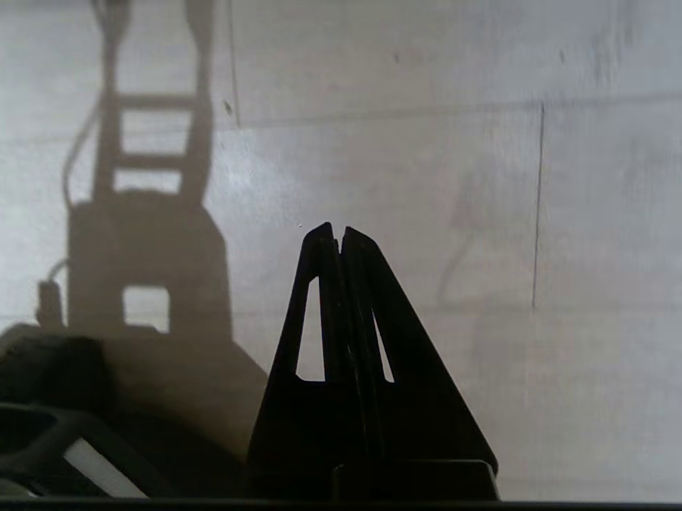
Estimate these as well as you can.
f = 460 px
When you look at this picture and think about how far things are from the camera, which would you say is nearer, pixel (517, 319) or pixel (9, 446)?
pixel (9, 446)
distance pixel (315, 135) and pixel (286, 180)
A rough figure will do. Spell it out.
five centimetres
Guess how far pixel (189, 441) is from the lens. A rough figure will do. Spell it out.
fifty-two centimetres
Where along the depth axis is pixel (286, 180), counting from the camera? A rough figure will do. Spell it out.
forty-five centimetres
